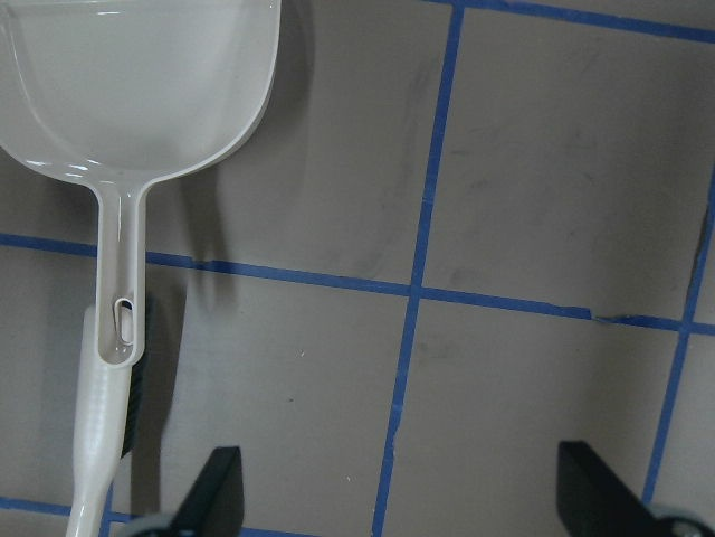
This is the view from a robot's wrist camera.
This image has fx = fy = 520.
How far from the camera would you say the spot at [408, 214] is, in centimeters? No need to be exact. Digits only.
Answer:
43
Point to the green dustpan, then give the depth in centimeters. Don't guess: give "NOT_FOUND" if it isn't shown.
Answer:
NOT_FOUND
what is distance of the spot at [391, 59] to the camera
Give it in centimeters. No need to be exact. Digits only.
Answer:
42
